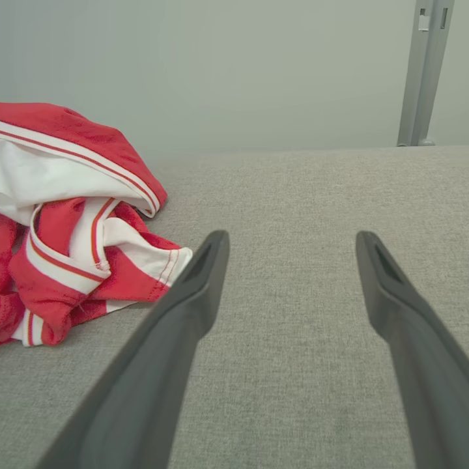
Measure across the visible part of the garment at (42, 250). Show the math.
Actual size ≈ 17.6 cm
Edge pixels: (37, 345), (51, 104)
Size in pixels = √((51 − 37)² + (345 − 104)²) = 241 px
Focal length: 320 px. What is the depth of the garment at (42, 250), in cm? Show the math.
Distance = focal length × actual size / size in pixels = 320 × 17.6 / 241 = 23.4 cm
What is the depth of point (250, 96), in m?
0.632
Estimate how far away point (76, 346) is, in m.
0.202
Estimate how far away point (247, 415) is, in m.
0.164
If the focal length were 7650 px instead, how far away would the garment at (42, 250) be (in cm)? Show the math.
Distance = focal length × actual size / size in pixels = 7650 × 17.6 / 241 = 558.7 cm
